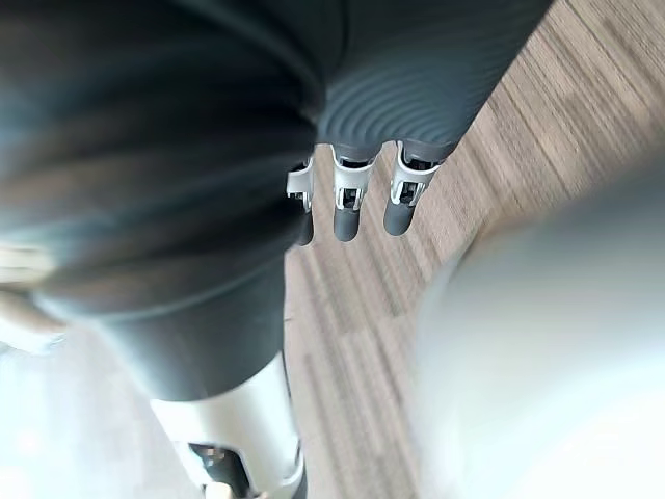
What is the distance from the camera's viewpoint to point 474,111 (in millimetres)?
95

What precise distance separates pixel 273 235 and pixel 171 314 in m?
0.02

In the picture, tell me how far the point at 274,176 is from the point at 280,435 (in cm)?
5.7

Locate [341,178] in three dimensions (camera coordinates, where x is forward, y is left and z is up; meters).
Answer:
(0.163, -0.008, 0.043)

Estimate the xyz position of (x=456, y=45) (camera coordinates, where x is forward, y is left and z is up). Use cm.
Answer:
(6.4, -2.7, 4.4)

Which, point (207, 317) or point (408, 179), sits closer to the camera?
point (207, 317)

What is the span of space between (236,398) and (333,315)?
25.65 inches

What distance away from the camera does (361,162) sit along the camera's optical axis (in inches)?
6.05

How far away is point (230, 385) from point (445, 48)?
82 millimetres

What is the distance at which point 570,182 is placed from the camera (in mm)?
491

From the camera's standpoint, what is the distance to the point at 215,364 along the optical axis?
0.204 ft

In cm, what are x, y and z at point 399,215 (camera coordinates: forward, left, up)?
(18.2, -4.3, 2.7)

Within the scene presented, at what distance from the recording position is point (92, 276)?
0.05m

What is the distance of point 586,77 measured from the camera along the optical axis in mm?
488

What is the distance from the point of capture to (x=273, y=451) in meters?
0.07

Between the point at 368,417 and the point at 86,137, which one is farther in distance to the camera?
the point at 368,417

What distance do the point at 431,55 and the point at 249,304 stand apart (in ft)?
0.21

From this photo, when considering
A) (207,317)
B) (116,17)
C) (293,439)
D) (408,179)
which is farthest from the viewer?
(408,179)

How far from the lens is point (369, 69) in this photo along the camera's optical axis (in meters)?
0.07

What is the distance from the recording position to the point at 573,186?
489 millimetres

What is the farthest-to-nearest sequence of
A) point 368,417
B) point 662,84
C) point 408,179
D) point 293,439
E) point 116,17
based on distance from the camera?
point 368,417, point 662,84, point 408,179, point 293,439, point 116,17

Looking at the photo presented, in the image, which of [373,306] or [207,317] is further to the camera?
[373,306]

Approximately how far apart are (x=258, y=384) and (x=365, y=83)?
0.07 metres
